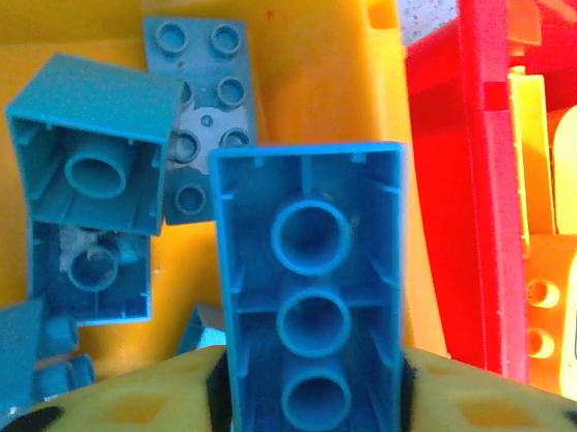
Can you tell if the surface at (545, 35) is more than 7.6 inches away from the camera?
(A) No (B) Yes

A

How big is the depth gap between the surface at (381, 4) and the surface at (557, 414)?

1.0 inches.

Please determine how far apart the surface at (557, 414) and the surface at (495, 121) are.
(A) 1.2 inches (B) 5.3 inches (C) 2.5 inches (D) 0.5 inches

C

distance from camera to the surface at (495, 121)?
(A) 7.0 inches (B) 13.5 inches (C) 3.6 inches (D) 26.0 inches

C

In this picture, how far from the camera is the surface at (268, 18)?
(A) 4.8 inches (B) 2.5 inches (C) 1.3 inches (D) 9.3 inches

A

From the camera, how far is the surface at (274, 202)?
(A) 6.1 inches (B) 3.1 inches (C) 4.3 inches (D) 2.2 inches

B

